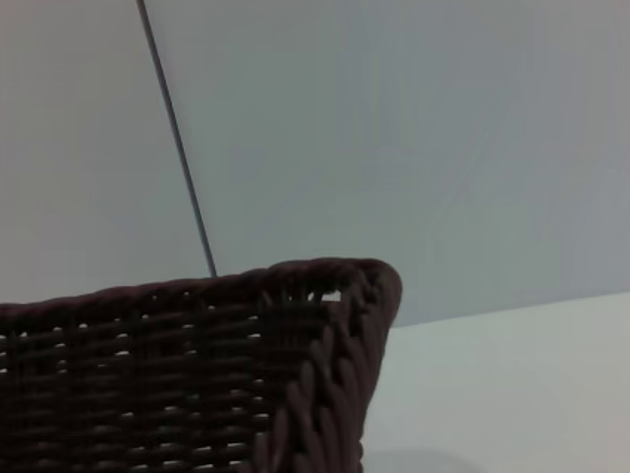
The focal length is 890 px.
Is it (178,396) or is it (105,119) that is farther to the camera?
(105,119)

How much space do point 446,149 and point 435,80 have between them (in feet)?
0.129

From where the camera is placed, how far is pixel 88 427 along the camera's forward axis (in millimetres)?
327

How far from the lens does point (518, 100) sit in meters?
0.484

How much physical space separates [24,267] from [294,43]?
0.215 meters

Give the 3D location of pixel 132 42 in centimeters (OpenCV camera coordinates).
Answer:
(-9.9, -10.6, 49.0)

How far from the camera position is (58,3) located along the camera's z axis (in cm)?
48.5

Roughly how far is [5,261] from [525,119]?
1.041ft

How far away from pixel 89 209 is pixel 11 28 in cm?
11.0

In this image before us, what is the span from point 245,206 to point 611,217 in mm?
209

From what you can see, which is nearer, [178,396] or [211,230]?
[178,396]

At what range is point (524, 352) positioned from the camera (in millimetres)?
488

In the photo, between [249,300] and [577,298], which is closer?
[249,300]

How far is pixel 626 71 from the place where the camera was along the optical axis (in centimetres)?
47.4

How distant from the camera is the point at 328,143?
0.503 m

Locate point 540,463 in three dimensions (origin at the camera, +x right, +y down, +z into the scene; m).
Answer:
(0.099, 0.100, 0.397)

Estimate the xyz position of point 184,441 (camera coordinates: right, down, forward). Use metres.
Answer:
(-0.046, 0.073, 0.323)

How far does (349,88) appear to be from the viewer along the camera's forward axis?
1.607 feet

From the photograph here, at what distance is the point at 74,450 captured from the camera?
330mm

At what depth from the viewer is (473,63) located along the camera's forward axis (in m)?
0.479

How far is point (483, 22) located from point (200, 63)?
154mm
